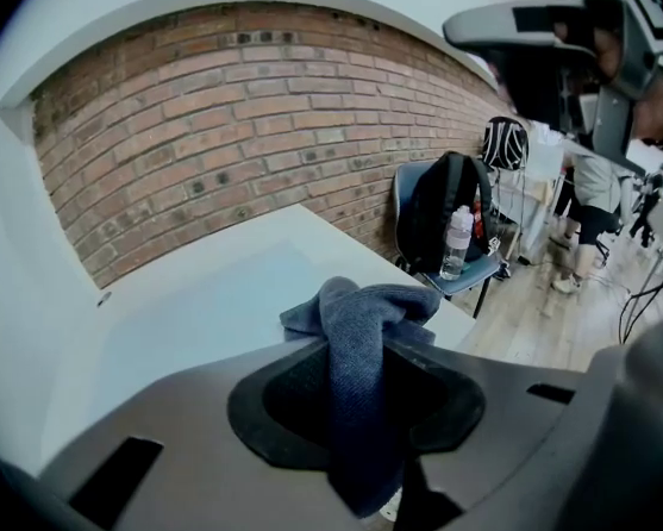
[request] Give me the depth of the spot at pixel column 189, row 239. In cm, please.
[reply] Somewhere near 49.6 centimeters.
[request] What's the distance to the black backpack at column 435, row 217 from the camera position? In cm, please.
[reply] Depth: 60.2 centimeters.
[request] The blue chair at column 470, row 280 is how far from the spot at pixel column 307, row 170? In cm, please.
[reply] My estimate is 77.3 centimeters.
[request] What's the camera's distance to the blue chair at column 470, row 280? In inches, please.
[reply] Close to 24.5 inches.
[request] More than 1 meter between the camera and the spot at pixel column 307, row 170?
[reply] no
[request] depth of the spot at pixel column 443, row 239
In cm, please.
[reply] Roughly 61.5 centimeters.
